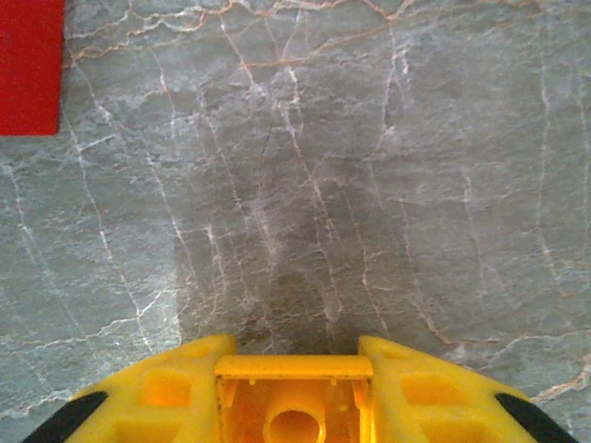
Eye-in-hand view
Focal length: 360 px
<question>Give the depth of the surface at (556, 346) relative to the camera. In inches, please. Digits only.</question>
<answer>4</answer>
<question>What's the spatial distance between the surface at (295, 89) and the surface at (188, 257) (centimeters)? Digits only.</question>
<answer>5</answer>
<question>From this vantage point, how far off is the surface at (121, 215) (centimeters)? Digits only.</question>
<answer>9</answer>
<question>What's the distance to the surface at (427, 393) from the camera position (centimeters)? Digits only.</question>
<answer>7</answer>
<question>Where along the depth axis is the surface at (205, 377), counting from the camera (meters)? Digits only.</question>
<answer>0.07</answer>
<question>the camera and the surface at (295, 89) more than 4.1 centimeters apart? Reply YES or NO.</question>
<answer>YES.</answer>
